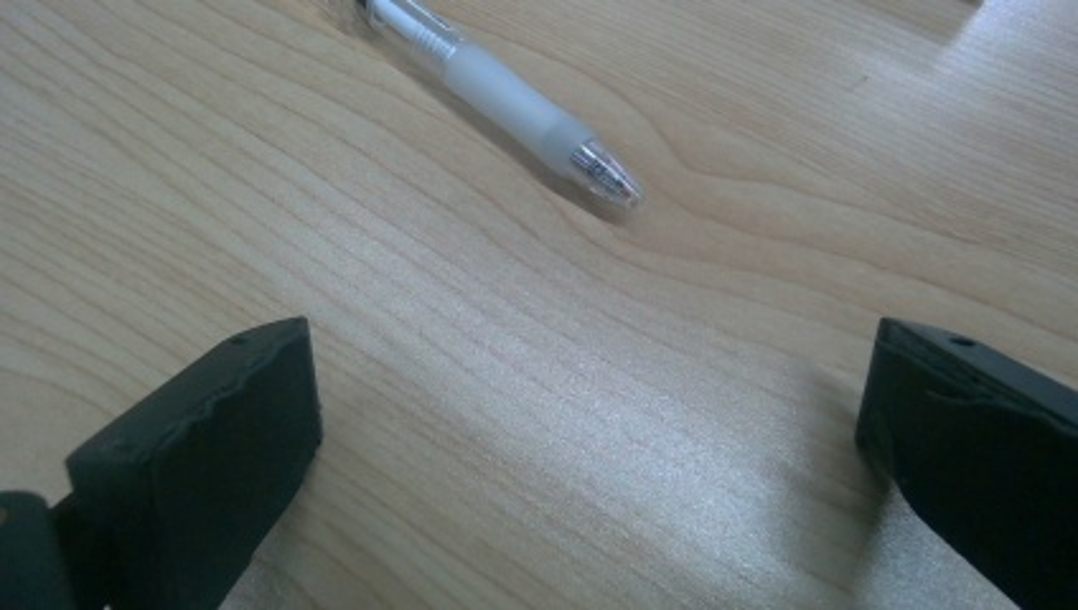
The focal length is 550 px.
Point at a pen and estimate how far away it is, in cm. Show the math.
Position in the image: (509, 97)
Endpoints: (485, 115), (516, 75)
Size in pixels = sqrt((516 - 485)^2 + (115 - 75)^2) = 51 px
Actual size: about 1.1 cm
Distance from the camera = focal length * actual size / size in pixels = 550 * 1.1 / 51 = 11.9 cm
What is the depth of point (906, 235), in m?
0.116
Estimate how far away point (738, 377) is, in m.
0.103
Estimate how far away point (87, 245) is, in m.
0.116
